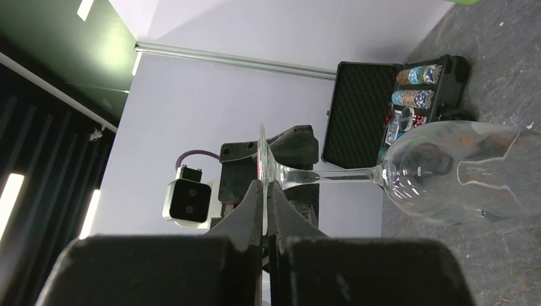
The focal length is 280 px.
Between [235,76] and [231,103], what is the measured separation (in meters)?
0.107

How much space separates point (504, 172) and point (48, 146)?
2.537 meters

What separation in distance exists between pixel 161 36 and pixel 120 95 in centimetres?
117.3

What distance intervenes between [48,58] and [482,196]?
83.97 inches

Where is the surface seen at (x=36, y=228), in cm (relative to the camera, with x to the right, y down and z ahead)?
(-165.3, 53.0, 193.7)

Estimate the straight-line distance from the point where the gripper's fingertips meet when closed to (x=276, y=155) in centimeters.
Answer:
9.3

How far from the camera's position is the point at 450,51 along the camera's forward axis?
60.3 centimetres

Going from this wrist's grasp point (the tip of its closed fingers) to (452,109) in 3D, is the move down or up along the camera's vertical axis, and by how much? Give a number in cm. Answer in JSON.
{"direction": "up", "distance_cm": 9.9}

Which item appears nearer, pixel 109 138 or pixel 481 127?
pixel 481 127

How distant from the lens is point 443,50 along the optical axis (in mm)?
635

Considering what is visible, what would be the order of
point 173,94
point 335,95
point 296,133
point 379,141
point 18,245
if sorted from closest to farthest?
1. point 296,133
2. point 379,141
3. point 335,95
4. point 173,94
5. point 18,245

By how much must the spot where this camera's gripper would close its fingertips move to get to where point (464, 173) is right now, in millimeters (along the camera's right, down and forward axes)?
(110, -6, 1)

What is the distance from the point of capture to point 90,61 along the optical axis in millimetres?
1571

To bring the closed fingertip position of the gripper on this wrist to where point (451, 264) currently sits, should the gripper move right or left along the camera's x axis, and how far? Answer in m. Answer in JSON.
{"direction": "right", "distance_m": 0.023}

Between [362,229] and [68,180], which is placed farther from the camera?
[68,180]

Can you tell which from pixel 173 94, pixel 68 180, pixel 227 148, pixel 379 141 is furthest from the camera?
pixel 68 180

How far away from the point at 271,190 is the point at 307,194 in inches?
5.64

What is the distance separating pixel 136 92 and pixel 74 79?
1.196 meters

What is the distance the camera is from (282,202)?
107 millimetres

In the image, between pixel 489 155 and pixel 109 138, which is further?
pixel 109 138

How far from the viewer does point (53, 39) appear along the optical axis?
4.650 feet

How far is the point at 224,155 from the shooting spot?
287mm

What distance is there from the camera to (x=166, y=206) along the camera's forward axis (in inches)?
11.32

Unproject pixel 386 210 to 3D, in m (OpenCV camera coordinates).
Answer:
(0.346, 0.166, 0.812)

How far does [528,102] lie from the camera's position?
0.392 m

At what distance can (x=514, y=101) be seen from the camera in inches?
16.37

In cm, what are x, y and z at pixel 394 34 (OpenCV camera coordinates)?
(35.9, -34.3, 78.3)
